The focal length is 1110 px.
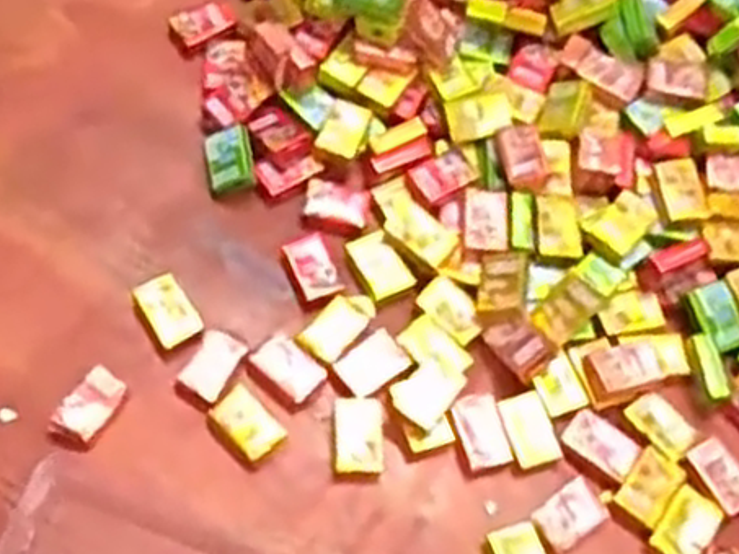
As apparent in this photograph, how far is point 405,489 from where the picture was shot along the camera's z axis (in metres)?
0.39

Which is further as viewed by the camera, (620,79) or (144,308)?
(620,79)

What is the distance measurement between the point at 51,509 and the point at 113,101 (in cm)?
16.5

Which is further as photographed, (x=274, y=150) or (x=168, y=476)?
(x=274, y=150)

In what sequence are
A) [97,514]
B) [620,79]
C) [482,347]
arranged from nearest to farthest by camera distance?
[97,514], [482,347], [620,79]

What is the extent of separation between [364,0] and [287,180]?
76mm

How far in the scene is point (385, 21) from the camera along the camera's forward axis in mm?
434

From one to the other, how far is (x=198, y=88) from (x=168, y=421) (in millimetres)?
142

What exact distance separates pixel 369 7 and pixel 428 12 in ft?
0.09

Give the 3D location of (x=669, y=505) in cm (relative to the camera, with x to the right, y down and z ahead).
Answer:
(10.3, 7.9, 39.4)

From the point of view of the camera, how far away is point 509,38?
0.47 metres

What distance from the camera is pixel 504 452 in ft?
1.30

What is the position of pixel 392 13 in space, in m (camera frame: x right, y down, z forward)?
(0.009, -0.104, 0.432)

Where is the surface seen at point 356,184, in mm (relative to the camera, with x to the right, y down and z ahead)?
(-5, -36, 434)

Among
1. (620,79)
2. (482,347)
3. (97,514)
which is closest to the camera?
(97,514)

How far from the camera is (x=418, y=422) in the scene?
39.0 centimetres

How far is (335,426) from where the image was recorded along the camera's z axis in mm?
394

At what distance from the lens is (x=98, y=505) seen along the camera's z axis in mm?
373

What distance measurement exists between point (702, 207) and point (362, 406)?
6.03 inches

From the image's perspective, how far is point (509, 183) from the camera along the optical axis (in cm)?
43.3

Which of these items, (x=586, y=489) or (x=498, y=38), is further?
(x=498, y=38)

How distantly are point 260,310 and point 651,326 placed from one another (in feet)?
0.48

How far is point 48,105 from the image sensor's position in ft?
1.44
